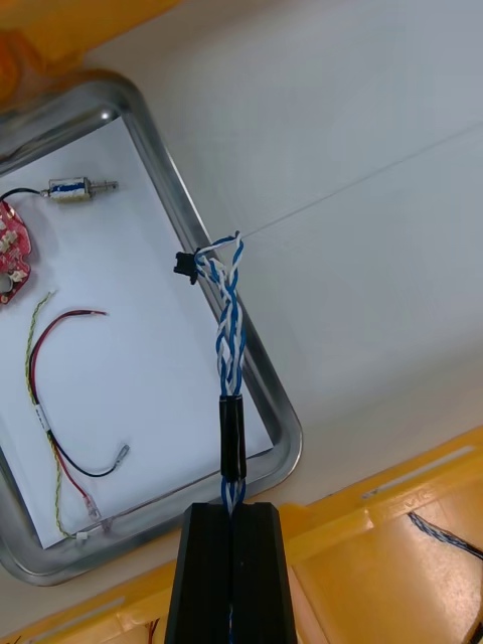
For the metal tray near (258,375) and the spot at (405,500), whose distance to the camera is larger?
the metal tray near (258,375)
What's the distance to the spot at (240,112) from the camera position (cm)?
32 cm
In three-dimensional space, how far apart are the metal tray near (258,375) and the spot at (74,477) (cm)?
18 cm
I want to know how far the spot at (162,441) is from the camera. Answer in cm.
33 cm
